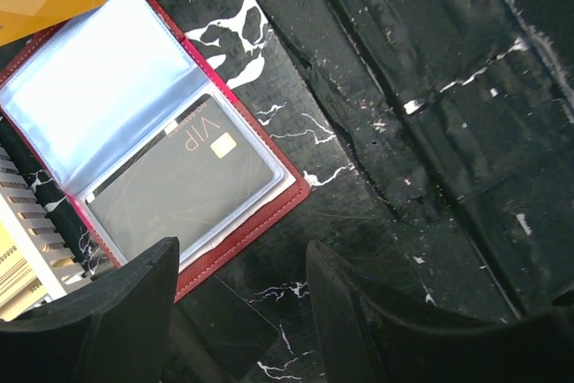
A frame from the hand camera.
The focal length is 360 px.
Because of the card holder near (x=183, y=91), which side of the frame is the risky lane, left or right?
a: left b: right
a
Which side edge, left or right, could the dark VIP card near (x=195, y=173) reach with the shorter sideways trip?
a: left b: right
a
